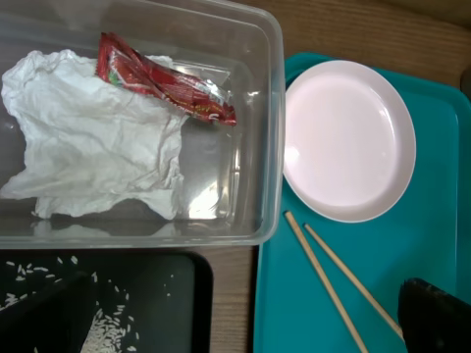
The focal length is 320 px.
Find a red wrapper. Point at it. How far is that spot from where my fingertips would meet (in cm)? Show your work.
Where the fingertips would meet: pixel (245, 290), depth ≈ 9.5 cm
Red wrapper: pixel (126, 69), depth ≈ 28.2 cm
Forward = object depth - fingertip depth = 28.2 - 9.5 = 18.7 cm
Right of the fingertips ≈ -10.8 cm
Down from the fingertips ≈ -13.0 cm
Total distance = √(forward² + right² + down²) = √(18.7² + (-10.8)² + (-13.0)²) = 25.2 cm
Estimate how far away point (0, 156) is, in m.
0.278
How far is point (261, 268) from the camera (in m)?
0.339
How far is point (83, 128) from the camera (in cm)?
26.7
